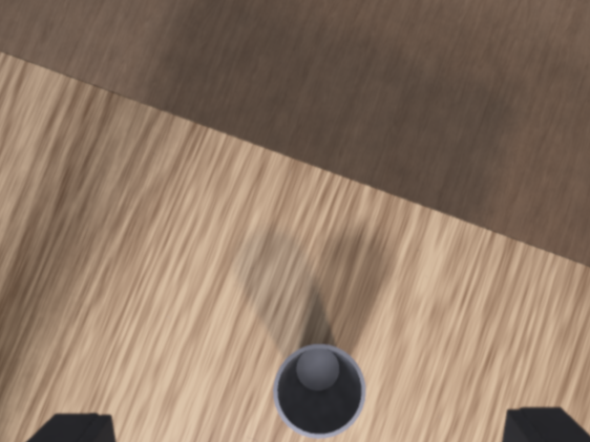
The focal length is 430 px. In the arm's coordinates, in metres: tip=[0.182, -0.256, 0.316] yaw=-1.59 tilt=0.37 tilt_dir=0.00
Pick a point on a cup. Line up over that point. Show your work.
Cup: pixel (319, 391)
Going straight down, the gripper lands at: (312, 324)
Error right in the image ≈ 0.006 m
Error up in the image ≈ -0.062 m
Image right, in the arm's axes = (cos(yaw), sin(yaw)) = (cos(-1.59), sin(-1.59)) = (-0.019, -1.000)
Image up, in the arm's axes = (-sin(yaw), cos(yaw)) = (1.000, -0.019)
Move = error right × image right + error up × image up = 0.006 × (-0.019, -1.000) + (-0.062) × (1.000, -0.019) = (-0.062, -0.005) m
New position = tip + move = (0.182, -0.256) + (-0.062, -0.005) = (0.120, -0.261) m
Length of the move = √((-0.062)² + (-0.005)²) = 0.062 m
Lined up before moving (within 0.02 m)? 0.062 ≥ 0.02, so no
